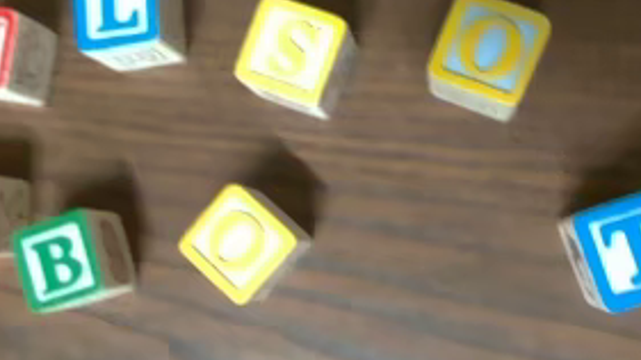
**Determine whether the green-faced block at x=74, y=251 is narrower than 7 centimeters. Reply YES or NO.**
YES.

